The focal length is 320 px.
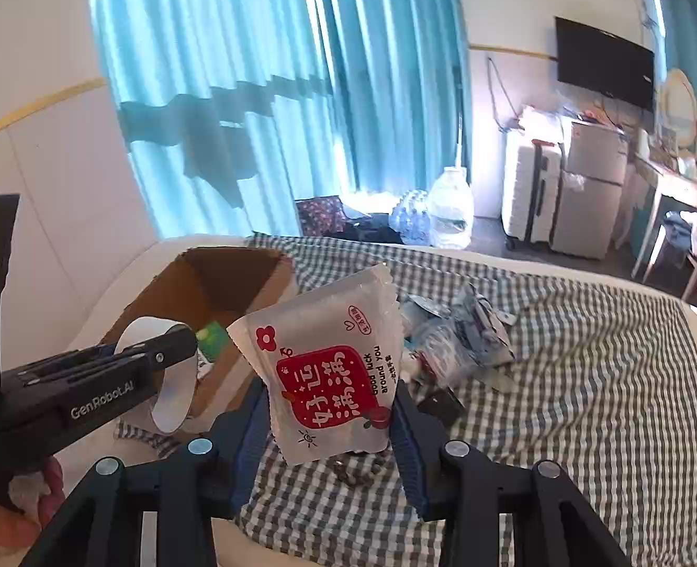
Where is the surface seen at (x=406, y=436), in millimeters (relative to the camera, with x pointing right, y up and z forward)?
(16, -42, 81)

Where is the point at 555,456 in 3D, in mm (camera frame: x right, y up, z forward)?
(270, -213, 305)

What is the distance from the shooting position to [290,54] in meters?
1.475

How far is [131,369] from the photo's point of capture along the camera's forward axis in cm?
10.7

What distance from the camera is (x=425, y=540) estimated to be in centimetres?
26.2

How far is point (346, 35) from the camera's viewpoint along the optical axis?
166.7 cm

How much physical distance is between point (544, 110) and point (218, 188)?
186.2 centimetres

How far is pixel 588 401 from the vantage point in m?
0.335

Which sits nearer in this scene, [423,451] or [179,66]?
[423,451]

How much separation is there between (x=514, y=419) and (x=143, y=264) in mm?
927

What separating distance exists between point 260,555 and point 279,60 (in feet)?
6.290

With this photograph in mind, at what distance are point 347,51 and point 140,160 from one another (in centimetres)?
159.2

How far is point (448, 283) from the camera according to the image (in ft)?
1.865

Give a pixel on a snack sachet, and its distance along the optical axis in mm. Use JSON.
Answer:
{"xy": [328, 370], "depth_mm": 99}

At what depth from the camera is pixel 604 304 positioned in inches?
18.17

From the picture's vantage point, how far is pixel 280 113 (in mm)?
1546

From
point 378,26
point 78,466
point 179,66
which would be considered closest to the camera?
point 78,466

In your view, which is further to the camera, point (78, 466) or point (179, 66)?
point (179, 66)
